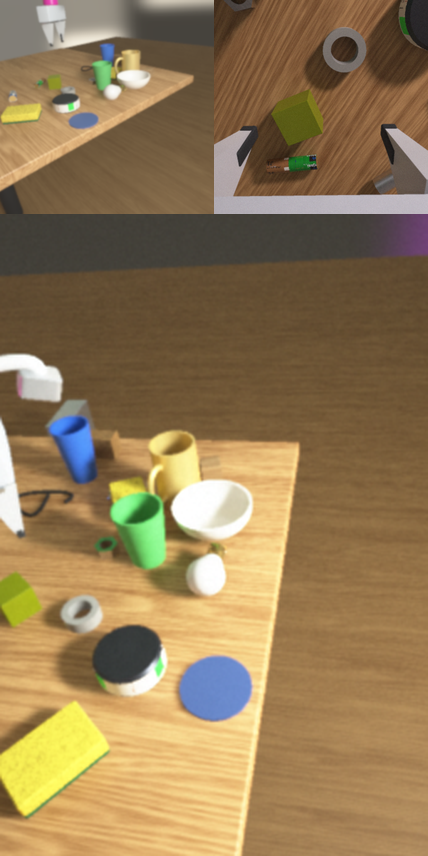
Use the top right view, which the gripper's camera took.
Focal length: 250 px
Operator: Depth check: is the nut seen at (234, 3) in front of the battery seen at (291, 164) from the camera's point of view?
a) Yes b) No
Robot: a) Yes
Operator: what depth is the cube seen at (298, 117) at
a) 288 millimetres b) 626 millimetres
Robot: a) 288 millimetres
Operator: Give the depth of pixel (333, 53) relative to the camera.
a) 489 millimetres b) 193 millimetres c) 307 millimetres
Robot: c) 307 millimetres
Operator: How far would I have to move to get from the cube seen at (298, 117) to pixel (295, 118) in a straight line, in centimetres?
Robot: 0.3 centimetres
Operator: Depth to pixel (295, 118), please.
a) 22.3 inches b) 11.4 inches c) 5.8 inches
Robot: b) 11.4 inches
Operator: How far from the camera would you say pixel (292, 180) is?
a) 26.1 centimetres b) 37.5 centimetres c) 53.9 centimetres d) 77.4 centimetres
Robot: b) 37.5 centimetres
